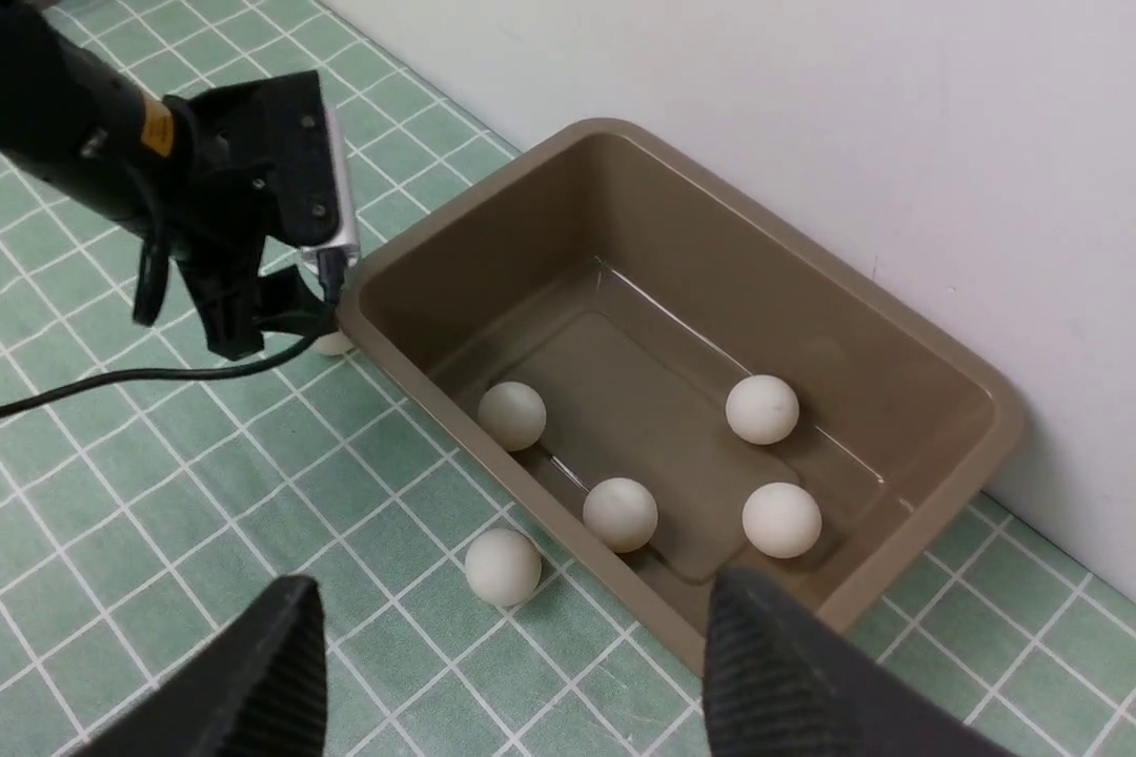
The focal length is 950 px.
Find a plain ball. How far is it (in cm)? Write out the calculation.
Location: (783, 518)
Opposite edges: (753, 492), (810, 548)
Apparent size = √((810 - 753)² + (548 - 492)²) = 80 px
Real size ≈ 4.0 cm
Distance from the camera = focal length × real size / apparent size = 950 × 4.0 / 80 = 47.5 cm
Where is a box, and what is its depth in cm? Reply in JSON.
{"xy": [605, 282], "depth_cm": 62.7}
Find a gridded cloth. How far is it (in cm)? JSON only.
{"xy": [29, 553], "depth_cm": 52.2}
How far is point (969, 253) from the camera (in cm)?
46.4
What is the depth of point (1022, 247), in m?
0.440
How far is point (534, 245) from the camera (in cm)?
59.3
